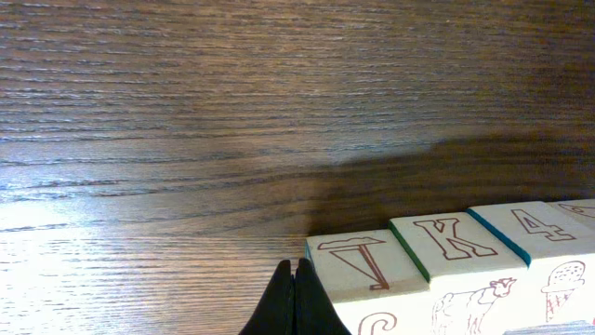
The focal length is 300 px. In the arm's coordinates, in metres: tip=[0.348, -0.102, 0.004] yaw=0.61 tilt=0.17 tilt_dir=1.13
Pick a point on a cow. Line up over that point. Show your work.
Cow: at (459, 311)
Spot straight below the gripper: (290, 248)
Error right in the picture: about 0.046 m
Error up in the picture: about -0.004 m
Picture right, in the arm's axes = (cos(yaw), sin(yaw)) = (cos(0.61), sin(0.61)) = (0.820, 0.573)
Picture up, in the arm's axes = (-sin(yaw), cos(yaw)) = (-0.573, 0.820)
Move = error right * picture right + error up * picture up = 0.046 * (0.820, 0.573) + (-0.004) * (-0.573, 0.820) = (0.040, 0.023) m
Goal = tip + move = (0.348, -0.102) + (0.040, 0.023) = (0.388, -0.079) m
Length of the move = sqrt(0.040^2 + 0.023^2) = 0.046 m
Already lined up (within 0.02 m)? 0.046 >= 0.02, so no
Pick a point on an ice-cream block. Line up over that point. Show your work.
Ice-cream block: at (544, 235)
Spot straight below the gripper: (290, 248)
Error right in the picture: about 0.077 m
Error up in the picture: about 0.013 m
Picture right, in the arm's axes = (cos(yaw), sin(yaw)) = (cos(0.61), sin(0.61)) = (0.820, 0.573)
Picture up, in the arm's axes = (-sin(yaw), cos(yaw)) = (-0.573, 0.820)
Move = error right * picture right + error up * picture up = 0.077 * (0.820, 0.573) + 0.013 * (-0.573, 0.820) = (0.056, 0.055) m
Goal = tip + move = (0.348, -0.102) + (0.056, 0.055) = (0.404, -0.047) m
Length of the move = sqrt(0.056^2 + 0.055^2) = 0.078 m
Already lined up (within 0.02 m)? 0.078 >= 0.02, so no
